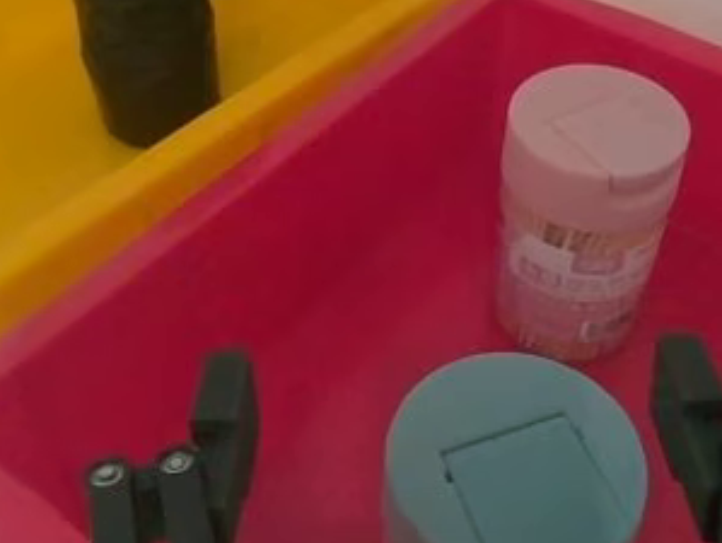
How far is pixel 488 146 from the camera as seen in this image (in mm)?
359

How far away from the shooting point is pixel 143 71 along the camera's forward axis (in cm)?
33.8

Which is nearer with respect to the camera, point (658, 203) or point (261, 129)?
point (658, 203)

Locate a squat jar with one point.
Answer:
(515, 464)

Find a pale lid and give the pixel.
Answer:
(590, 208)

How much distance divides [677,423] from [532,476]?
29 mm

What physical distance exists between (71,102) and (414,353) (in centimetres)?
18.2

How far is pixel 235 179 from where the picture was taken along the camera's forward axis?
0.26 metres

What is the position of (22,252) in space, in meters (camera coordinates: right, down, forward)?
(-0.083, -0.005, 0.239)

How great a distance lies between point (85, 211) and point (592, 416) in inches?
5.46

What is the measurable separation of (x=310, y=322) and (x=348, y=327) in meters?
0.01

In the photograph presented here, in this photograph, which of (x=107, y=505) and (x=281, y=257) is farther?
(x=281, y=257)

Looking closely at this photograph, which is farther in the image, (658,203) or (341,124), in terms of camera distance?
(341,124)

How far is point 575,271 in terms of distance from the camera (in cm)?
26.3

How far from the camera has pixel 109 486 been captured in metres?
0.15

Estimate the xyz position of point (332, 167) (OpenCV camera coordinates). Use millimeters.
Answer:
(-8, -31, 285)

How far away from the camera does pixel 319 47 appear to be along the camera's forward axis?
296mm

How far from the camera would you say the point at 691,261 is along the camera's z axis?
32.4 centimetres

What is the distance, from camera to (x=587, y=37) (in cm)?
31.2
